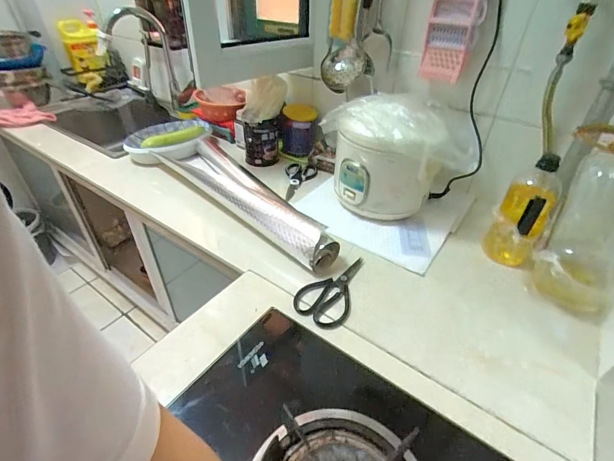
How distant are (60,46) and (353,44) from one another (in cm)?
124.2

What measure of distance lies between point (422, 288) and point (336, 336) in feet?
0.668

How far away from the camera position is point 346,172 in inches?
29.13

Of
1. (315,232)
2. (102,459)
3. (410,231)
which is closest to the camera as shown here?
(102,459)

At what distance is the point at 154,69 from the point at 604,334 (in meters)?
1.583

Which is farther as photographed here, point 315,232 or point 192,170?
point 192,170

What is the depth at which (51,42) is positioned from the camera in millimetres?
1334

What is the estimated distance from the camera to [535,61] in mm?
674

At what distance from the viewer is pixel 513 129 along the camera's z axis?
754 mm

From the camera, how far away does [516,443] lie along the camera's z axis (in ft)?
1.372

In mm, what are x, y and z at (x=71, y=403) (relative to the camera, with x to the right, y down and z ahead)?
(-117, 85, 167)

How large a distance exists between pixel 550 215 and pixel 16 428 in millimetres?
752

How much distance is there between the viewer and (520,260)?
0.667 metres

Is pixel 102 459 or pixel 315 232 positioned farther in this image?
pixel 315 232

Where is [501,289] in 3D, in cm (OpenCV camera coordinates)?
(36.3, 11.0, 63.2)

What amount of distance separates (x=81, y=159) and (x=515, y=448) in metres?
1.263

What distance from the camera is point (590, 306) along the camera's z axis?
591 millimetres

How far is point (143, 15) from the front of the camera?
114.4 cm

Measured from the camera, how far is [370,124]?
0.662 m

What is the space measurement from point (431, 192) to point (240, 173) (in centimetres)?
48.1

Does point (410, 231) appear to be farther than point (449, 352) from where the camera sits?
Yes

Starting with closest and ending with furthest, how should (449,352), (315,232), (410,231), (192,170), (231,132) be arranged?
(449,352) → (315,232) → (410,231) → (192,170) → (231,132)

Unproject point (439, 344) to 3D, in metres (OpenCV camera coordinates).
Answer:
(0.210, 0.180, 0.536)
